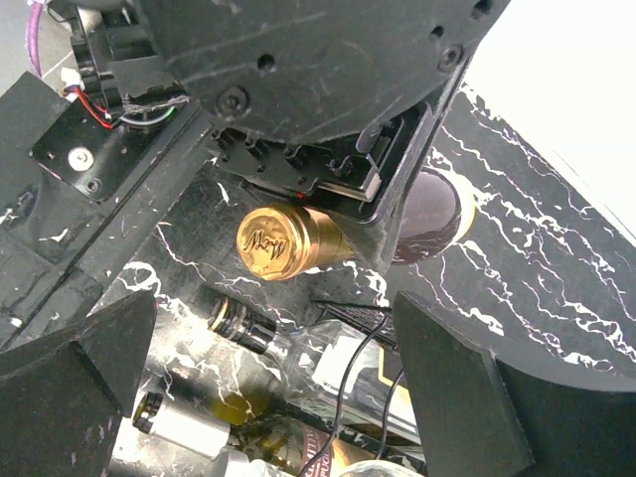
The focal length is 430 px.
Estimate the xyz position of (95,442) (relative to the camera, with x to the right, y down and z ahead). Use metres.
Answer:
(-0.052, 0.048, 0.096)

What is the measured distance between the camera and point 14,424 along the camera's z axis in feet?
0.215

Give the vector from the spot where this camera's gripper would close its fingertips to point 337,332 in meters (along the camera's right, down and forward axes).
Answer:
(0.030, 0.055, 0.200)

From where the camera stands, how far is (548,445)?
0.068m

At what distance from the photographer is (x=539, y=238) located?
1.717 feet

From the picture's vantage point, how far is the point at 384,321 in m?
0.399

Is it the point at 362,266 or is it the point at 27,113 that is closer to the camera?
the point at 27,113

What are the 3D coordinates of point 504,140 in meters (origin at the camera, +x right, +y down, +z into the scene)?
(0.212, -0.112, 0.514)

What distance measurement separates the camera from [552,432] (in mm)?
66

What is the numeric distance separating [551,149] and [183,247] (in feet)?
1.467

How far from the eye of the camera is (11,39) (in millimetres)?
331

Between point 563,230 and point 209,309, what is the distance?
427mm

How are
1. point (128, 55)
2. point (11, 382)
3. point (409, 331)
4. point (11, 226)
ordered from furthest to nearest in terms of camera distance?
point (11, 226), point (128, 55), point (409, 331), point (11, 382)

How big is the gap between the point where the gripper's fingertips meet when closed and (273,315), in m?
0.258

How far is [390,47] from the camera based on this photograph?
5.6 centimetres

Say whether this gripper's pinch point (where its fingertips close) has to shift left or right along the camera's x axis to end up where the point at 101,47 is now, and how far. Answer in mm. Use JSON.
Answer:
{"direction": "left", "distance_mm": 106}

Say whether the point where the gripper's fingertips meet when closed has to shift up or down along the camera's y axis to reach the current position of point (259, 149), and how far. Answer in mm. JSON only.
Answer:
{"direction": "up", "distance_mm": 54}

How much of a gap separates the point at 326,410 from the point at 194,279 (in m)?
0.157

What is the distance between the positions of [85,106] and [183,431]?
271mm

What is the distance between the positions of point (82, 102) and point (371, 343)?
1.018 ft

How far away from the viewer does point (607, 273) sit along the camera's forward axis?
1.839 feet

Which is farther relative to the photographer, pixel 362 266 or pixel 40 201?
pixel 362 266

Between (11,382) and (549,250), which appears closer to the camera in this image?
(11,382)

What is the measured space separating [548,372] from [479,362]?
0.013m

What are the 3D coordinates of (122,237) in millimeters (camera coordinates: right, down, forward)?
(-173, -1, 368)

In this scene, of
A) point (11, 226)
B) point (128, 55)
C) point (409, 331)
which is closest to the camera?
point (409, 331)

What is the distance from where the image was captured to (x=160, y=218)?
369mm
